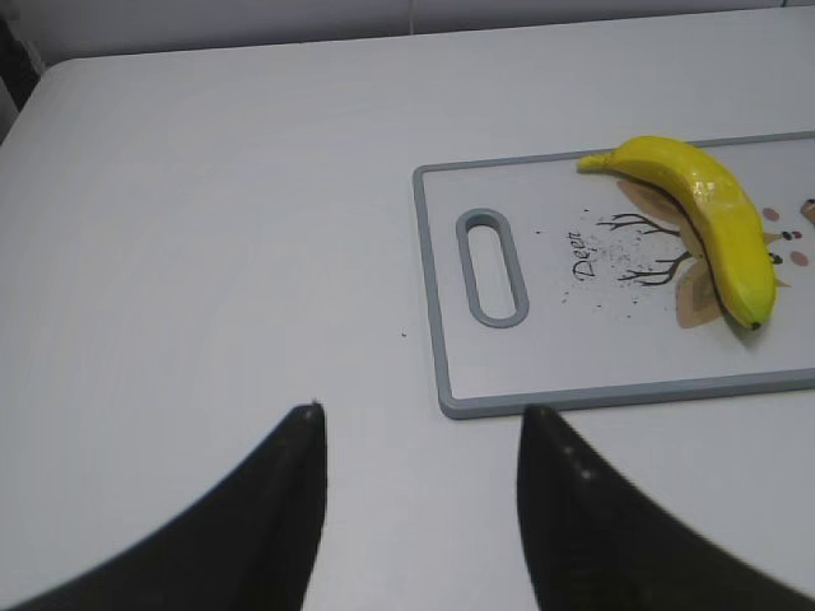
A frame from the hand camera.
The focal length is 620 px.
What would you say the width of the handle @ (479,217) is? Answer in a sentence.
For the handle @ (479,217), the width is 1.5 inches.

